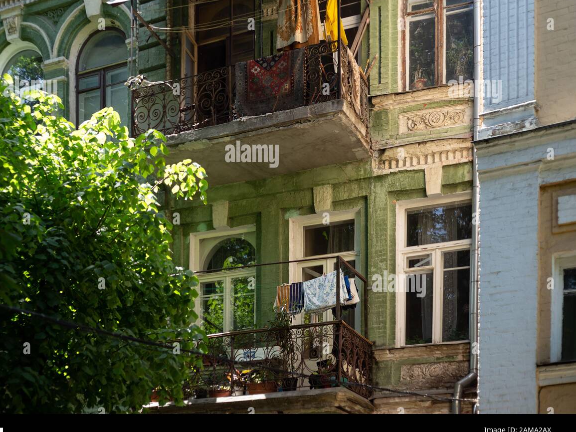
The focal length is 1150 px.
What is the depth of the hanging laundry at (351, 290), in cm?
1415.6
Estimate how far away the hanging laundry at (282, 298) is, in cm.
1475.8
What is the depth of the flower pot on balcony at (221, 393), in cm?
1435.9
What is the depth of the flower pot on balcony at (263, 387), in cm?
1402.3
